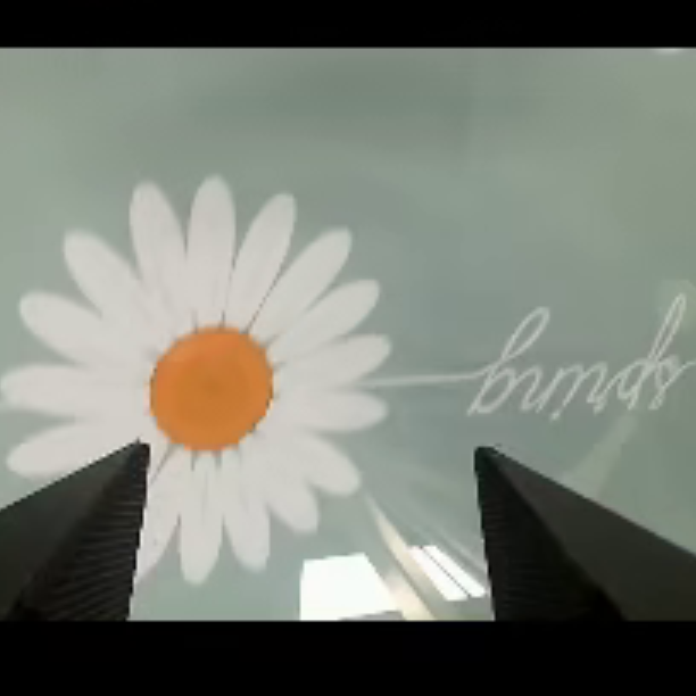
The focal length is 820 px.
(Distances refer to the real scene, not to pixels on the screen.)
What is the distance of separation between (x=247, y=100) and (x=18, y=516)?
162 millimetres

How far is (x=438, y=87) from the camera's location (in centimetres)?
25.0

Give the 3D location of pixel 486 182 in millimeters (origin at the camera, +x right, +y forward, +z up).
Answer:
(44, 265, 53)

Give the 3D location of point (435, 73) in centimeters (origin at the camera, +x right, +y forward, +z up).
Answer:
(2.6, 24.8, 8.3)

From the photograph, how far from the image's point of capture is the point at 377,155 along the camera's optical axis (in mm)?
247

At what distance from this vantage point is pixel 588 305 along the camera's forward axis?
0.968 ft

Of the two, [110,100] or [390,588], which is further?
[390,588]

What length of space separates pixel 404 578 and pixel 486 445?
55 millimetres

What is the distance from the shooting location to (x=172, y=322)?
0.761ft

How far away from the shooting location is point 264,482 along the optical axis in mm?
257

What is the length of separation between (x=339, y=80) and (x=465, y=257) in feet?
0.232

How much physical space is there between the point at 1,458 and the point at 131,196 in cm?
8.0

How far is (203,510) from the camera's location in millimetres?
250

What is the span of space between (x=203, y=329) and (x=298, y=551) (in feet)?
0.272

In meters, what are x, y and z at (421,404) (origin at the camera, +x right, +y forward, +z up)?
(0.024, 0.275, -0.019)

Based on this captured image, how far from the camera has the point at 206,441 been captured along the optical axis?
245 millimetres

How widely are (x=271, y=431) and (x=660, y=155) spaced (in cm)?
16.8

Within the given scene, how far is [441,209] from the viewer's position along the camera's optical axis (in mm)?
261

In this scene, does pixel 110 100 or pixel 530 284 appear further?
pixel 530 284

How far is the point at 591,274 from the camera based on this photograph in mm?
293
